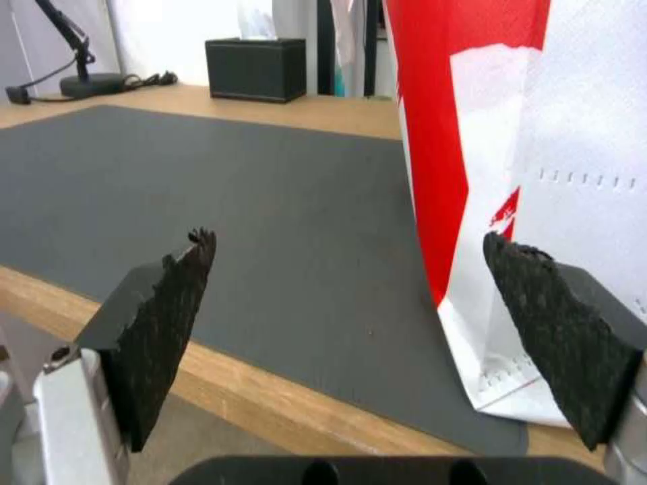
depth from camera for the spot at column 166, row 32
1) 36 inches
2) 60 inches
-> 1
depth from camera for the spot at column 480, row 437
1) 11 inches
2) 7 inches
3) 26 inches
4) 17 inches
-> 2
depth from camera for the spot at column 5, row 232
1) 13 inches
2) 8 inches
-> 1
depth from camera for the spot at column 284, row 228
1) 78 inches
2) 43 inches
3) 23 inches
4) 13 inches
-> 4
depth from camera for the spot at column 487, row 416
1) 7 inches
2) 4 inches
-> 1
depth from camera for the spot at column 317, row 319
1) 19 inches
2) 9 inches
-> 2
